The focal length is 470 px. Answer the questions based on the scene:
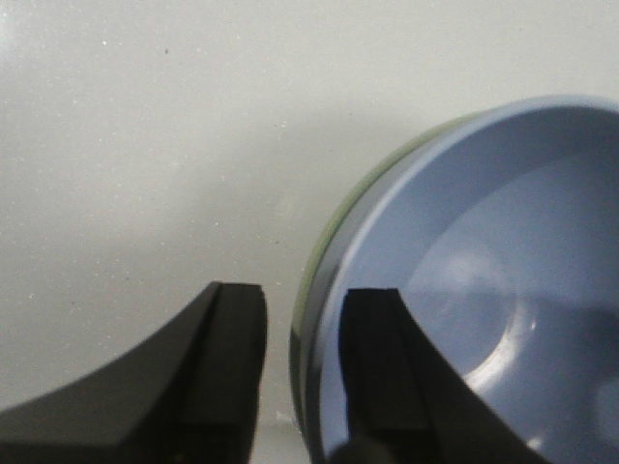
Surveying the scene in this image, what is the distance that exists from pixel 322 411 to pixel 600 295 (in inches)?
4.22

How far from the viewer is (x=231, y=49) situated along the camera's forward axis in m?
0.17

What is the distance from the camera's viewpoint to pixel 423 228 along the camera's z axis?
0.15 m

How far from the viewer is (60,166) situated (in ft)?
0.55

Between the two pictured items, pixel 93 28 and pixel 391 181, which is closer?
pixel 391 181

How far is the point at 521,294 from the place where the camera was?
0.559 feet

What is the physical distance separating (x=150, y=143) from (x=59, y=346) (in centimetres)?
7.9

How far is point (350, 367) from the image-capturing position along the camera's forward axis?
0.09 meters

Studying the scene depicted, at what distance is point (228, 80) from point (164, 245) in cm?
6.5

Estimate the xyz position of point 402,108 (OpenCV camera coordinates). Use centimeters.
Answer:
(3.6, -3.9, 18.4)

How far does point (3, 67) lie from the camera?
0.16m

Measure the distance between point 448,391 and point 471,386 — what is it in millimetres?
102

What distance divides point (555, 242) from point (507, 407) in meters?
0.06

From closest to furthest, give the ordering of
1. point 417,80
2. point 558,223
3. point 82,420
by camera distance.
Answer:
point 82,420
point 558,223
point 417,80

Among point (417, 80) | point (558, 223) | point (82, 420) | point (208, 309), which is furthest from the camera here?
point (417, 80)

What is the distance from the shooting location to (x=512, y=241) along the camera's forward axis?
16.5 centimetres

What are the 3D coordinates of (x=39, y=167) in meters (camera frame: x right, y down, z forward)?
(-0.094, -0.015, 0.166)

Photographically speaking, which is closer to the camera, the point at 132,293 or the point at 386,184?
the point at 386,184

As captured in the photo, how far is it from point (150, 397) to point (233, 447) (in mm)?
14

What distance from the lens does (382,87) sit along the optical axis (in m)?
0.18

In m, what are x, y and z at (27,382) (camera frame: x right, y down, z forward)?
(-0.100, 0.061, 0.170)

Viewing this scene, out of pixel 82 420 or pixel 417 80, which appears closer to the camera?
pixel 82 420

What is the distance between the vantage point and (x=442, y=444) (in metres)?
0.07
